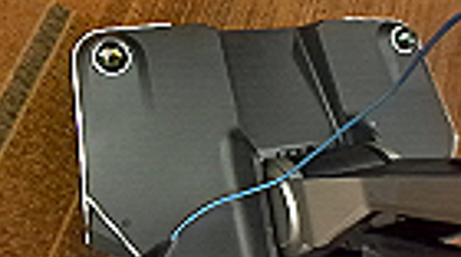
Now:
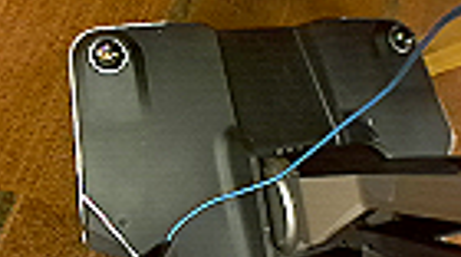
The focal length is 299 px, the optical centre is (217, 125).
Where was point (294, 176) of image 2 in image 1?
[297, 178]
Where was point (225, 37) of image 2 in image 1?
[228, 38]
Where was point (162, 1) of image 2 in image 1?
[165, 2]
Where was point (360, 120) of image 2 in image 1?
[362, 122]
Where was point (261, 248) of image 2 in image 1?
[265, 249]
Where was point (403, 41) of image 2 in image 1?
[406, 41]
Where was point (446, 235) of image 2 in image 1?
[449, 237]
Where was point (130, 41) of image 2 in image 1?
[133, 43]
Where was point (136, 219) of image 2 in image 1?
[140, 219]
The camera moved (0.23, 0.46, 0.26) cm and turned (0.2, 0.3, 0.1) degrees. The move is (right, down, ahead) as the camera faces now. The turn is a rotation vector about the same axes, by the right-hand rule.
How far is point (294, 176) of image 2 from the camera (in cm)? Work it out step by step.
In image 1: (297, 178)
Lens distortion: small
Corrected for the turn = (297, 178) rotated by (-0.2, -0.3, -0.1) degrees = (295, 179)
Shift in y = 179 − 176 = 3 px, too small to triangulate
Depth by eye ≈ 35.9 cm
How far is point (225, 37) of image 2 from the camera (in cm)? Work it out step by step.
In image 1: (228, 38)
Lens distortion: small
Corrected for the turn = (228, 38) rotated by (-0.2, -0.3, -0.1) degrees = (226, 39)
Shift in y = 39 − 37 = 2 px, too small to triangulate
Depth by eye ≈ 53.8 cm
